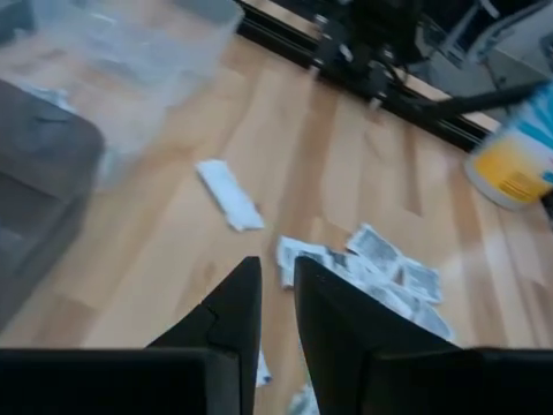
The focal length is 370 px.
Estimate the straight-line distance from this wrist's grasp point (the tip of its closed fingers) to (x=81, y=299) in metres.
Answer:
0.188

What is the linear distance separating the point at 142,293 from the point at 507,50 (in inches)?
188.78

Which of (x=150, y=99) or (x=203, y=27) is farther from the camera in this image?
(x=203, y=27)

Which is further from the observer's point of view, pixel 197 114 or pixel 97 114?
pixel 197 114

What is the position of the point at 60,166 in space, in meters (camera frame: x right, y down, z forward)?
(-0.153, -0.029, 0.252)

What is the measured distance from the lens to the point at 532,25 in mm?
3821

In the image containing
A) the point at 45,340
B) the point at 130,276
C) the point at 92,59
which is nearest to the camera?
the point at 45,340

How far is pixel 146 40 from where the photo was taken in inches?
17.50

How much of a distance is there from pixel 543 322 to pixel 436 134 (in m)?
0.310

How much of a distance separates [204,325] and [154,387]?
30 mm

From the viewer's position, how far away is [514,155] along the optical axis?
20.29 inches

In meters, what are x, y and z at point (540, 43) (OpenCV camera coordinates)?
(2.561, -1.597, 3.837)

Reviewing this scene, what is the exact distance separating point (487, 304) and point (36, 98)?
1.479 feet

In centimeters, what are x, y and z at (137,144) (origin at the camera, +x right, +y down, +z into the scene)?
(-13.2, -6.0, 34.5)

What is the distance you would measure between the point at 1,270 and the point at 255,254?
18.6 centimetres

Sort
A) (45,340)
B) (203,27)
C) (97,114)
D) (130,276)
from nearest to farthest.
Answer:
1. (45,340)
2. (130,276)
3. (97,114)
4. (203,27)

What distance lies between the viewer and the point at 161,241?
29.2cm

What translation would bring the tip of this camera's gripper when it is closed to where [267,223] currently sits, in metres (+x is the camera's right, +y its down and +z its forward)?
(-0.010, -0.005, 0.241)

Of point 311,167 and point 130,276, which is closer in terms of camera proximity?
point 130,276

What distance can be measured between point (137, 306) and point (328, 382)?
20.7 cm

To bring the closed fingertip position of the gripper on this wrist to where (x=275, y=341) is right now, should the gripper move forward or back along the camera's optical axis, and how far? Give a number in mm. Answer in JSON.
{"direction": "forward", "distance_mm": 170}

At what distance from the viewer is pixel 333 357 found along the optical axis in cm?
7.5

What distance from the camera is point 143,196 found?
1.020ft

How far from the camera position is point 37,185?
0.270 m

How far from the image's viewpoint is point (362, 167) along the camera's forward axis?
1.565 ft

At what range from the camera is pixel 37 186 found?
270 millimetres

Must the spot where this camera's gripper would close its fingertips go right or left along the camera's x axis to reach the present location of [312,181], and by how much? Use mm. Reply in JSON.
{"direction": "right", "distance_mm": 38}
